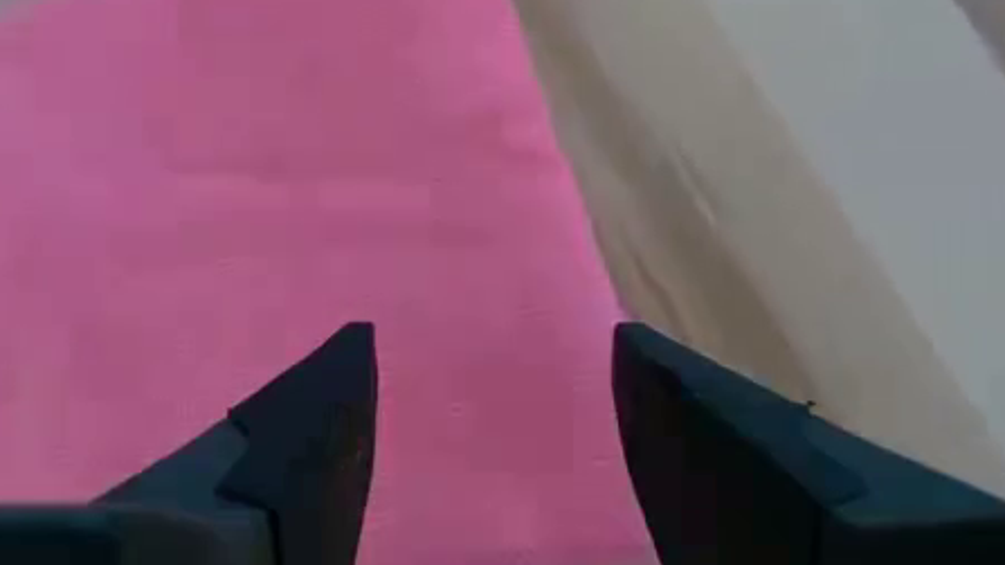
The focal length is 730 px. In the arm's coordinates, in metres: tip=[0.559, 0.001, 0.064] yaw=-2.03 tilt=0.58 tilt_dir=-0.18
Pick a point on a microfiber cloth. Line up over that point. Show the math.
Microfiber cloth: at (237, 163)
Going straight down, the gripper lands at: (517, 370)
Offset right in the image ≈ -0.058 m
Offset up in the image ≈ 0.044 m
Image right, in the arm's axes = (cos(yaw), sin(yaw)) = (cos(-2.03), sin(-2.03)) = (-0.443, -0.896)
Image up, in the arm's axes = (-sin(yaw), cos(yaw)) = (0.896, -0.443)
Move = offset right × image right + offset up × image up = -0.058 × (-0.443, -0.896) + 0.044 × (0.896, -0.443) = (0.065, 0.032) m
Goal = tip + move = (0.559, 0.001) + (0.065, 0.032) = (0.624, 0.033) m
Distance to move = √(0.065² + 0.032²) = 0.072 m
Lined up before moving (within 0.02 m)? 0.072 ≥ 0.02, so no
